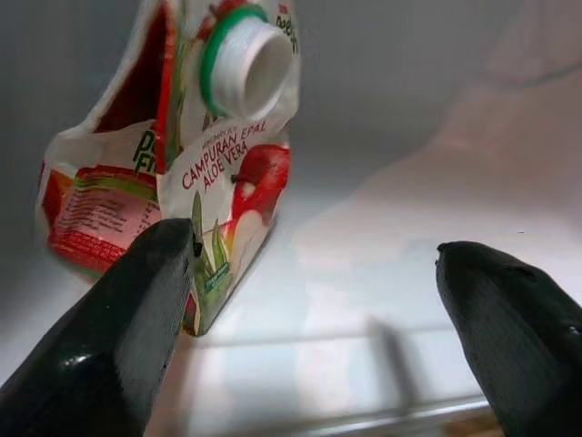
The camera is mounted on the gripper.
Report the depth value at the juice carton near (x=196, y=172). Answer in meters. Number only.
0.103
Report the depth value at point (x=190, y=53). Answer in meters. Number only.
0.079
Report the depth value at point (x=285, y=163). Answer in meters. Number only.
0.159
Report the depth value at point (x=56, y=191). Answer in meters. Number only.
0.114
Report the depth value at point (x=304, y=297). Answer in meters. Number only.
0.168
